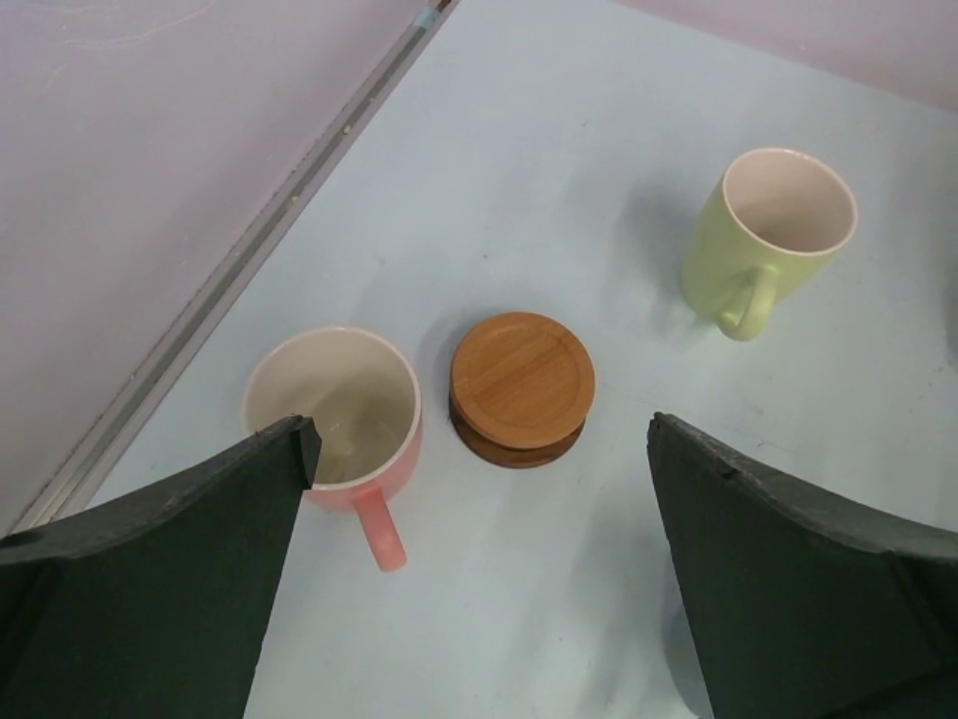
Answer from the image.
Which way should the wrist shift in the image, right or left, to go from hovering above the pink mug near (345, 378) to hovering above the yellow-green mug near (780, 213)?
right
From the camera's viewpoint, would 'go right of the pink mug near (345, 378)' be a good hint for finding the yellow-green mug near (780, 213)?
yes
